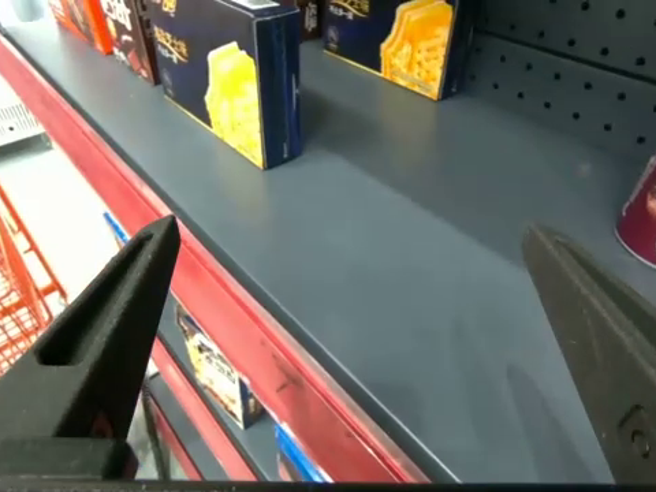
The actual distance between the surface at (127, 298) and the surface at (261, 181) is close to 25 centimetres.
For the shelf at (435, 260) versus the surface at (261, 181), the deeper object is the surface at (261, 181).
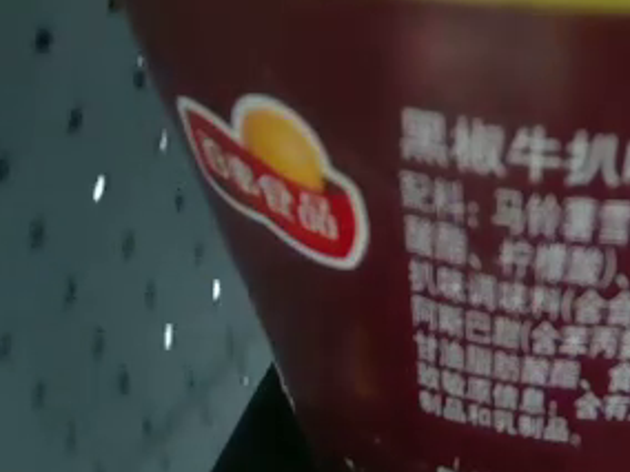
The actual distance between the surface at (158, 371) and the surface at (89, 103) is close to 11 centimetres.
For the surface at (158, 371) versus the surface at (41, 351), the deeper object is the surface at (158, 371).
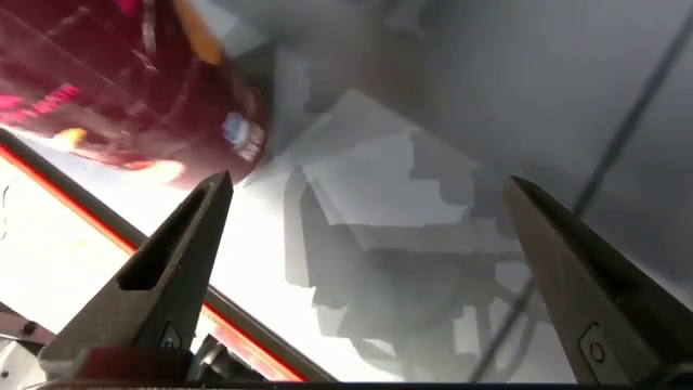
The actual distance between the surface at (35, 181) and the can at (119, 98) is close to 17 centimetres.
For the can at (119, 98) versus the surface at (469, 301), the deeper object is the surface at (469, 301).
